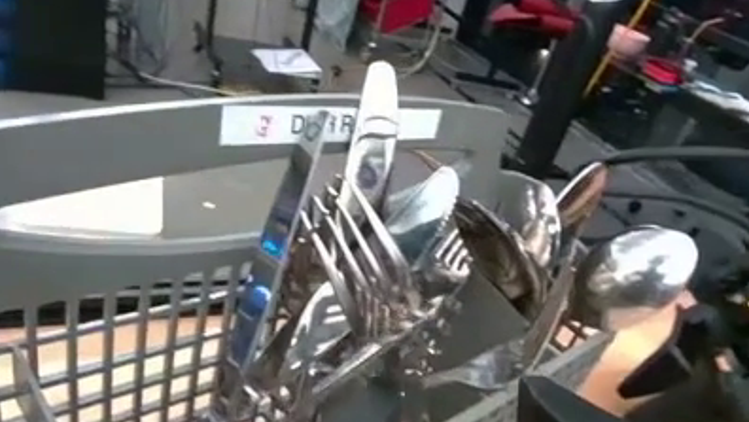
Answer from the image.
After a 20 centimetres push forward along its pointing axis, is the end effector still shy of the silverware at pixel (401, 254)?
Nope
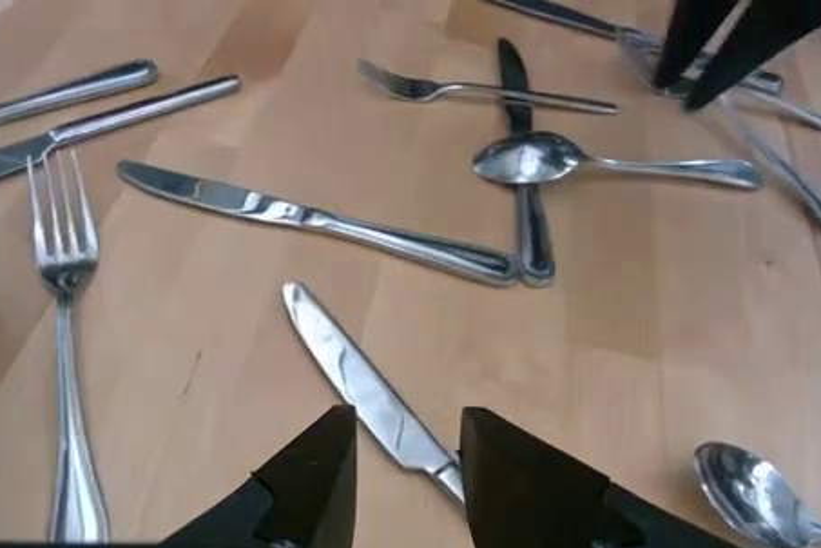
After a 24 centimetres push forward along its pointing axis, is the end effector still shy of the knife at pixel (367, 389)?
Nope
